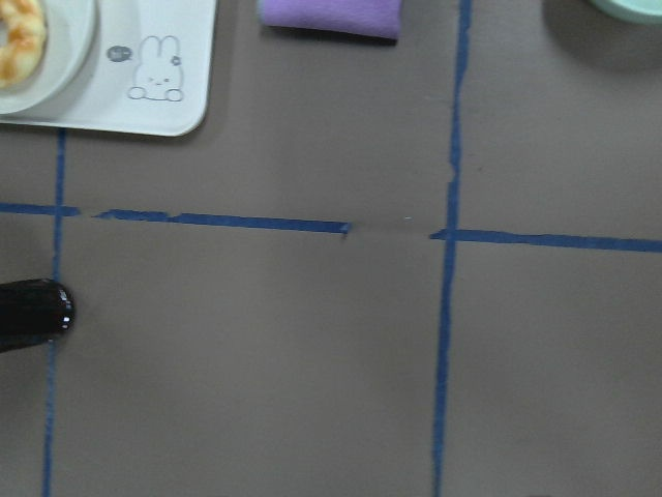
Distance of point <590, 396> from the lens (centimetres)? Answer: roughly 39 centimetres
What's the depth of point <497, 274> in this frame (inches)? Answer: roughly 16 inches
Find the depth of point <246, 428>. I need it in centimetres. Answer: roughly 45 centimetres
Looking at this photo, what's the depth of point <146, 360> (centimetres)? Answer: roughly 48 centimetres
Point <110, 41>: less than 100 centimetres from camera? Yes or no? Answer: yes
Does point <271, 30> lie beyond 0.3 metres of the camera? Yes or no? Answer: yes
